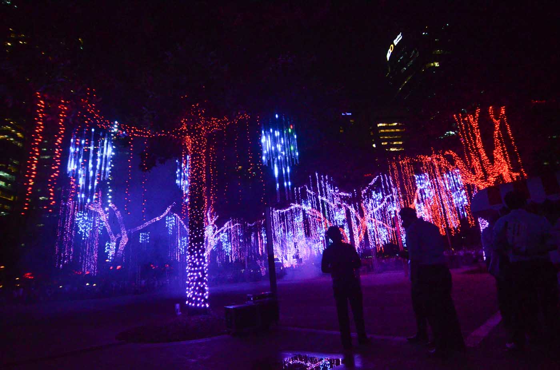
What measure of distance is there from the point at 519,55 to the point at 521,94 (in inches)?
68.5

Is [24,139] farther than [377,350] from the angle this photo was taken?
Yes

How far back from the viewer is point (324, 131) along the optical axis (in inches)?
405

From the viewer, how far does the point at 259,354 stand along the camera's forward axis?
4730mm

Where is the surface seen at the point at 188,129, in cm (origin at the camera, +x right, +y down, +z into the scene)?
(-294, -179, 897)

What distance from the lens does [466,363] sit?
3.40 metres

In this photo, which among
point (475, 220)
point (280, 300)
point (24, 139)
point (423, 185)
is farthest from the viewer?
point (475, 220)

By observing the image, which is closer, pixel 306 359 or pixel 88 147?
pixel 306 359

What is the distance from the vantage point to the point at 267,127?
10.3 meters

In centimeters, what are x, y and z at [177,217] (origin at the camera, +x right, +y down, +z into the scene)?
(-1021, 324, 2802)

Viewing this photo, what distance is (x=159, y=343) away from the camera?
6293 millimetres

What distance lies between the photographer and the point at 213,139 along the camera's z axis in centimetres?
973

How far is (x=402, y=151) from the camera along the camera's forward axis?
21.5 metres

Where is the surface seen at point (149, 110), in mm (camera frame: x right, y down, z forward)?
(-3852, -2206, 8273)

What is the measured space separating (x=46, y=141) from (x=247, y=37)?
8434mm

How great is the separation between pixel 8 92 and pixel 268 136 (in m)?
7.15

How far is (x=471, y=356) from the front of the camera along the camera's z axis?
3.62m

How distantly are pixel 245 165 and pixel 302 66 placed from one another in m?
6.22

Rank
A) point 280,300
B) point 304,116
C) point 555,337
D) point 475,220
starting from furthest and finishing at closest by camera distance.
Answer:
point 475,220
point 280,300
point 304,116
point 555,337

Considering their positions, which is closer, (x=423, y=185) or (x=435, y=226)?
(x=435, y=226)

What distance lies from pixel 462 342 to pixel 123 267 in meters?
36.4

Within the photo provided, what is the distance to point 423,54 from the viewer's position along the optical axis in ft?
56.7

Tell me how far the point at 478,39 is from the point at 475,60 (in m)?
0.97
